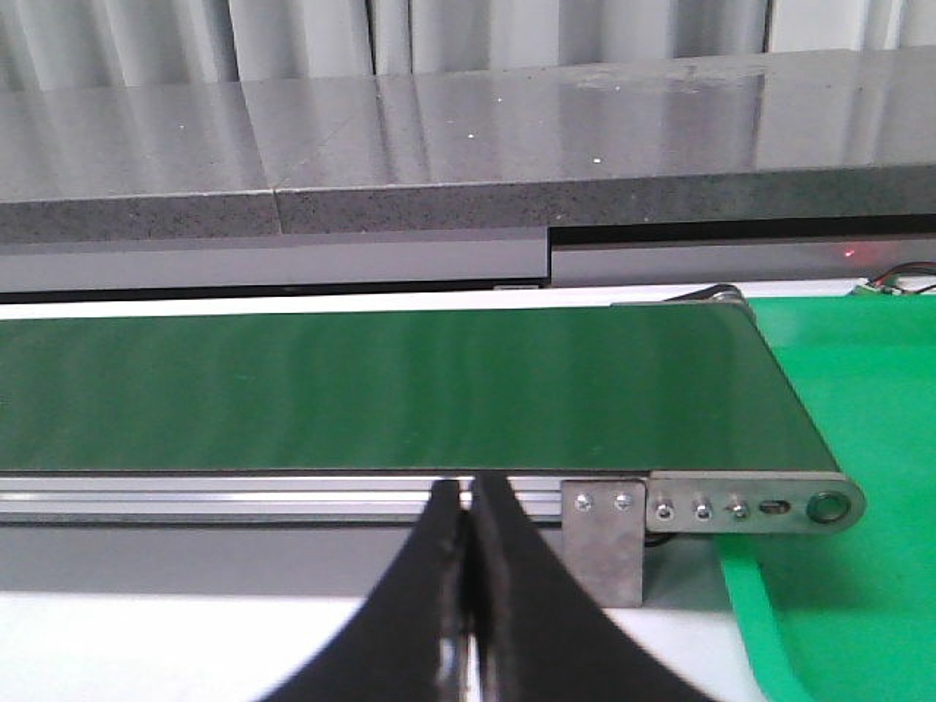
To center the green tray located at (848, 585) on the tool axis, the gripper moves 163 mm right and 142 mm down.
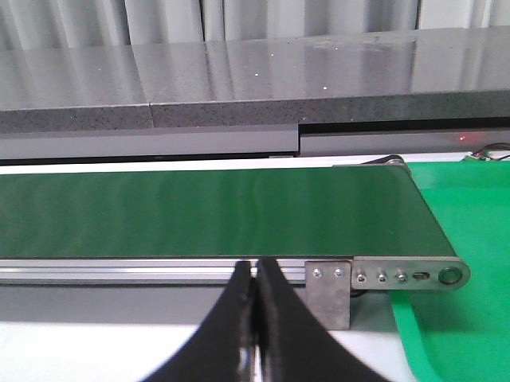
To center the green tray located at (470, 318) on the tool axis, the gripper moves 169 mm right and 142 mm down.
